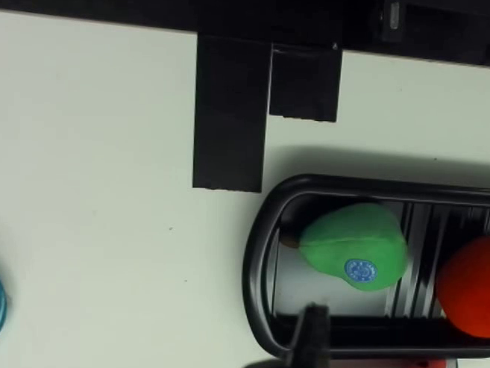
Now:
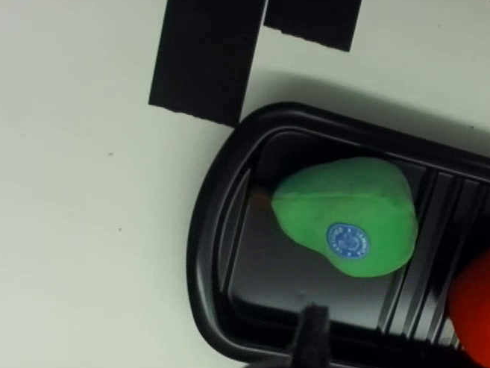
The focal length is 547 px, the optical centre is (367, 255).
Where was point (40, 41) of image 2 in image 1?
[106, 157]
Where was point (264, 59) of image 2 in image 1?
[273, 138]
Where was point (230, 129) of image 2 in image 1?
[259, 197]
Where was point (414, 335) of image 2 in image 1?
[413, 315]
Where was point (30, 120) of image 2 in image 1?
[108, 215]
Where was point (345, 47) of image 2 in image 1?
[332, 119]
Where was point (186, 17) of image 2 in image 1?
[210, 120]
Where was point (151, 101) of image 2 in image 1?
[194, 185]
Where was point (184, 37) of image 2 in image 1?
[211, 134]
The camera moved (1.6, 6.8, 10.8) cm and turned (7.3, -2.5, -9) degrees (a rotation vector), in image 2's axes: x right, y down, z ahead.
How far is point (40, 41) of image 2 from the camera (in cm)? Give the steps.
Match in image 1: (106, 157)
Lens distortion: small
Corrected for the turn = (106, 157) rotated by (-7.3, 2.5, 9) degrees = (152, 192)
Parallax in y = 192 - 41 = 151 px
Pixels from centre = 192 - 255 = -63 px
Depth = (focal length · move down - pixels from centre · move ahead) / parallax = (547 · 6.8 - (-63) · 10.8) / 151 = (3719.6 - (-680.4)) / 151 = 4400 / 151 = 29.1 cm
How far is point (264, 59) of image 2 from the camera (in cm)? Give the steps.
Match in image 1: (273, 138)
Lens distortion: small
Corrected for the turn = (273, 138) rotated by (-7.3, 2.5, 9) degrees = (313, 199)
Parallax in y = 199 - 59 = 140 px
Pixels from centre = 199 - 255 = -56 px
Depth = (focal length · move down - pixels from centre · move ahead) / parallax = (547 · 6.8 - (-56) · 10.8) / 140 = (3719.6 - (-604.8)) / 140 = 4324.4 / 140 = 30.9 cm
